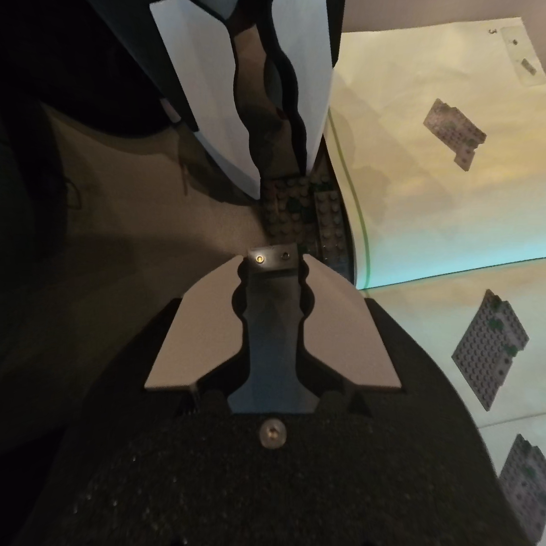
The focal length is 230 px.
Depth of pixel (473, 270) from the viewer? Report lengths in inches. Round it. 6 inches
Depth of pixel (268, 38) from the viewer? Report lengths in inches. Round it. 4 inches
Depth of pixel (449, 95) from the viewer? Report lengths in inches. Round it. 7 inches
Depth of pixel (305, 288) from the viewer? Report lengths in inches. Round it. 4 inches
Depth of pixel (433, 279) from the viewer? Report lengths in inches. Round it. 6 inches
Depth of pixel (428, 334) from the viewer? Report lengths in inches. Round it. 6 inches
